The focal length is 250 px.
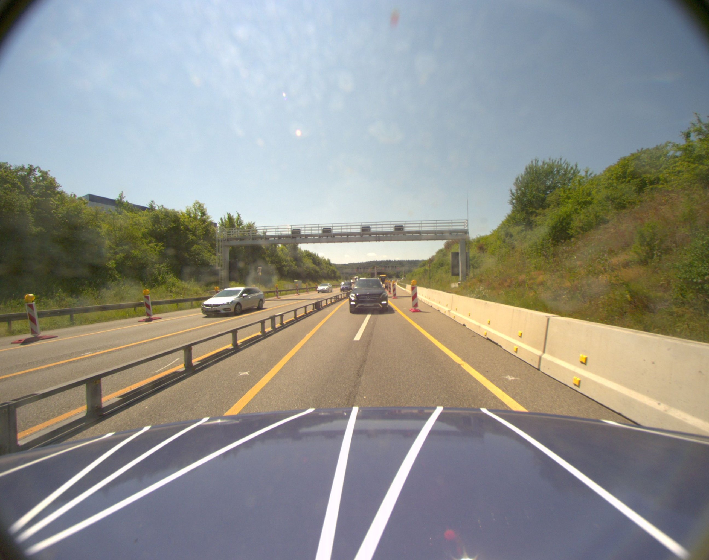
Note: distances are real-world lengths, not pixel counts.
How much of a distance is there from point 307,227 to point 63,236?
18.1 metres

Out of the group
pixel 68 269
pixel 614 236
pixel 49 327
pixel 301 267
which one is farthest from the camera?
pixel 301 267

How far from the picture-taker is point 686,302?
245 inches

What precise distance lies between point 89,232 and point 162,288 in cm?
623

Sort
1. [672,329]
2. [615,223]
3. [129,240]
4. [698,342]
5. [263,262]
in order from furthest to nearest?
[263,262]
[129,240]
[615,223]
[672,329]
[698,342]

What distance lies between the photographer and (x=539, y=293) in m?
12.8

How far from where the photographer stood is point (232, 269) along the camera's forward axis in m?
28.6

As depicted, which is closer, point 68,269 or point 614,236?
point 614,236

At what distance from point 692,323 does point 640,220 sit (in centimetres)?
906

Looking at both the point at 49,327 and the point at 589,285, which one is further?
the point at 49,327

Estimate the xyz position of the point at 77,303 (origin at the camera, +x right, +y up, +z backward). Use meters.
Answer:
(-16.88, -1.23, -15.08)

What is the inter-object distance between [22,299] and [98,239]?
787cm

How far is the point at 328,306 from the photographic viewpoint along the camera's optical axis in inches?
664

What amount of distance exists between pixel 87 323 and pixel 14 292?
4.93m

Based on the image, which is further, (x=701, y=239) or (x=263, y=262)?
(x=263, y=262)

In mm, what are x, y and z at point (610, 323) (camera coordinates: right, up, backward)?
(7314, -1159, -7153)

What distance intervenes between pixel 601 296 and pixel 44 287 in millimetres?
27245

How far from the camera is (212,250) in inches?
1246

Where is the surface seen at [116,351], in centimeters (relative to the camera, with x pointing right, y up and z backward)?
(-666, -191, -694)

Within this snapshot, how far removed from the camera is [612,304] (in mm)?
7868

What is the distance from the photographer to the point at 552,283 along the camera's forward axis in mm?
11264

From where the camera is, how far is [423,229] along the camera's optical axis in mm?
25831

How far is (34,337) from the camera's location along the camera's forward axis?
9669 millimetres
